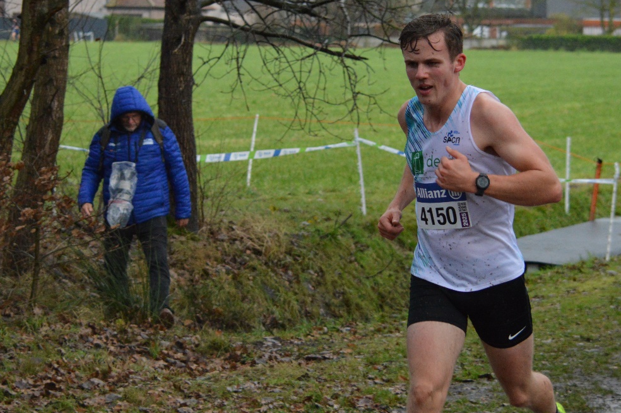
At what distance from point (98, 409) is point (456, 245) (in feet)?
9.19

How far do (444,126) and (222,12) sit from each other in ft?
28.9

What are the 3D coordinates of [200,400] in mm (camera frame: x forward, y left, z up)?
(6221, 719, -1265)

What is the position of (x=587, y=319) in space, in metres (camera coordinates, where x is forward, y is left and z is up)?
(8.84, -2.61, -1.07)

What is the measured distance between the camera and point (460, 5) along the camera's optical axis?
415 inches

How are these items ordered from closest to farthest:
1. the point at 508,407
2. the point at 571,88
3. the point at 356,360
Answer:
the point at 508,407
the point at 356,360
the point at 571,88

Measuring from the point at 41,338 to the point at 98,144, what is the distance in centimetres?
182

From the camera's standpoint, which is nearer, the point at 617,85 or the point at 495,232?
the point at 495,232

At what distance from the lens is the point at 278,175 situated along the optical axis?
16.0 m

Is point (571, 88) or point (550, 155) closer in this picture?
point (550, 155)

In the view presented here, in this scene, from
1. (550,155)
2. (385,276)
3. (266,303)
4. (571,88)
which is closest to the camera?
(266,303)

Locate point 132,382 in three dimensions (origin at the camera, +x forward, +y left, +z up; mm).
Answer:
(6532, 1219, -1204)

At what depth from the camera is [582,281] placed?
1126 cm

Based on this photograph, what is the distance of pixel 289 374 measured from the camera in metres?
6.95

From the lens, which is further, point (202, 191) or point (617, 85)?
point (617, 85)

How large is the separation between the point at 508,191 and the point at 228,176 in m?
7.79

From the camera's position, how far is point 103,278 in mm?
7881

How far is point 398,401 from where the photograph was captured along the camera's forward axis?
6.27 m

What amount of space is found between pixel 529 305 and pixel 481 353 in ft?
11.0

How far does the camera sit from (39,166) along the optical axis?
786 cm

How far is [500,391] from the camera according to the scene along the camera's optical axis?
21.5 ft

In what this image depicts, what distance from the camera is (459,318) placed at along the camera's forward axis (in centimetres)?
420

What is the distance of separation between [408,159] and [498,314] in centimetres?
82
